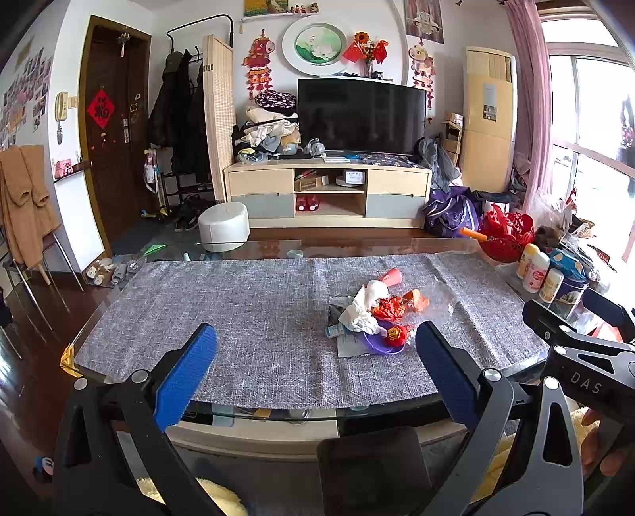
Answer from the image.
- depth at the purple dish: 0.37 meters.
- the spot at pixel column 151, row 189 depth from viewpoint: 1.84 meters.
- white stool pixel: column 224, row 226
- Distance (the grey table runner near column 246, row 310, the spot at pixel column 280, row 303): 0.07 meters.
